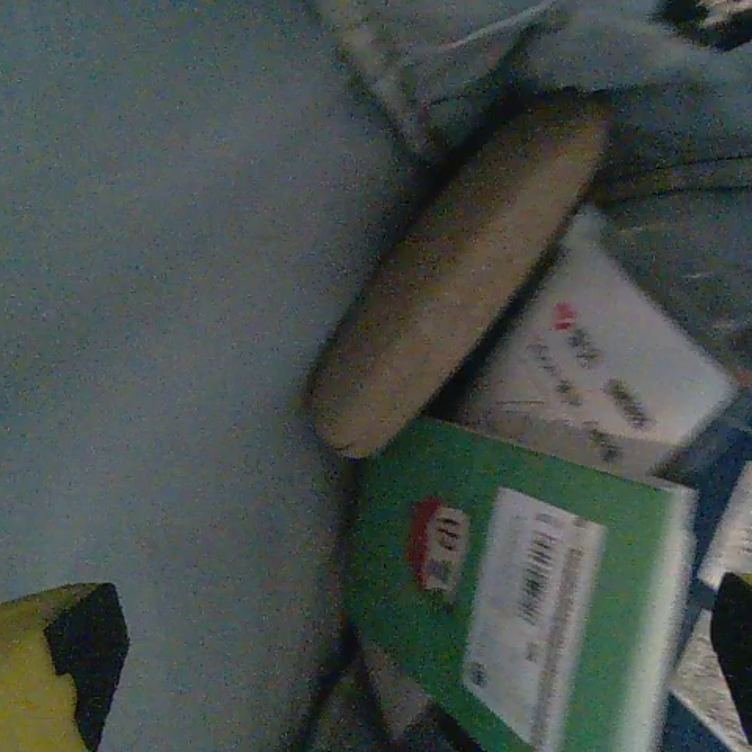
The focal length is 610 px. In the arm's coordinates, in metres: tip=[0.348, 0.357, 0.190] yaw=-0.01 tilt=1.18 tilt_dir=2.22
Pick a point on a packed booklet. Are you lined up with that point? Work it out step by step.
Packed booklet: pixel (531, 582)
Spot straight below the gripper: (680, 606)
Gap right in the picture ≈ -0.040 m
Gap up in the picture ≈ 0.007 m
Picture right, in the arm's axes = (cos(yaw), sin(yaw)) = (cos(-0.01), sin(-0.01)) = (1.000, -0.010)
Picture up, in the arm's axes = (-sin(yaw), cos(yaw)) = (0.010, 1.000)
Move = gap right × picture right + gap up × picture up = -0.040 × (1.000, -0.010) + 0.007 × (0.010, 1.000) = (-0.040, 0.007) m
Goal = tip + move = (0.348, 0.357) + (-0.040, 0.007) = (0.308, 0.364) m
Distance to move = √((-0.040)² + 0.007²) = 0.041 m
Lined up (within 0.02 m)? 0.041 ≥ 0.02, so no
